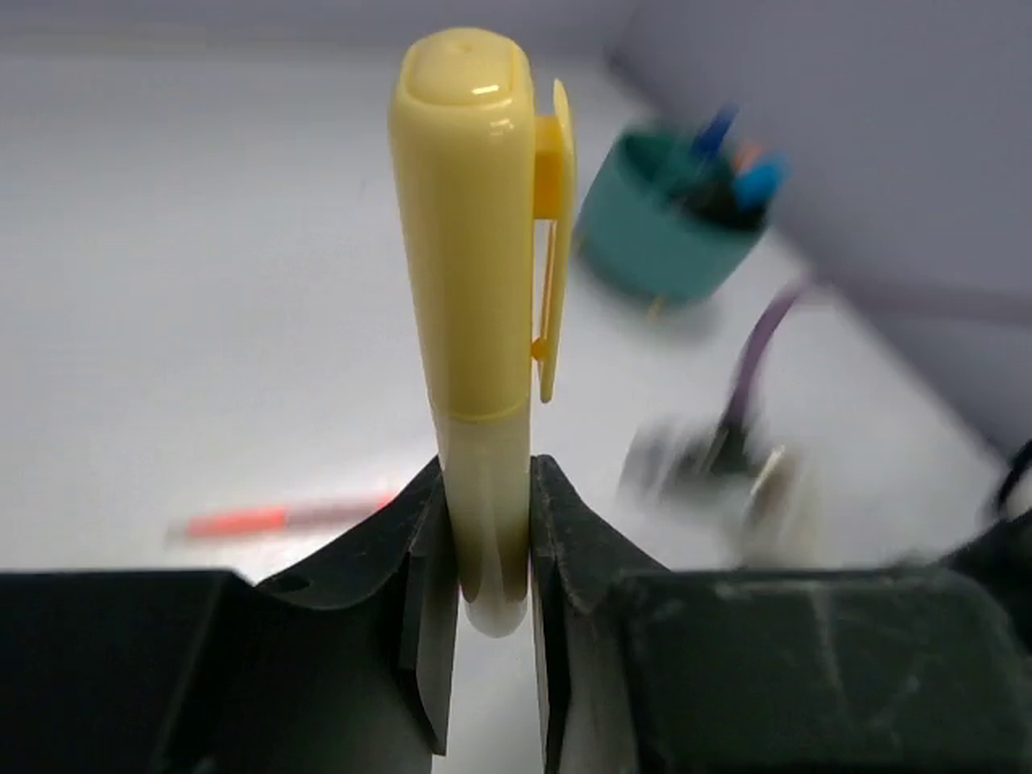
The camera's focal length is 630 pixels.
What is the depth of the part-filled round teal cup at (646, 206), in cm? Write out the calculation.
Actual size ≈ 13.8 cm
Edges: (597, 175), (737, 265)
Size in the image = √((737 - 597)² + (265 - 175)²) = 166 px
Distance = focal length × actual size / size in the image = 630 × 13.8 / 166 = 52.4 cm
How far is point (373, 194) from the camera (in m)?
0.52
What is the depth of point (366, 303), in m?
0.45
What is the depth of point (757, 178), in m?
0.49
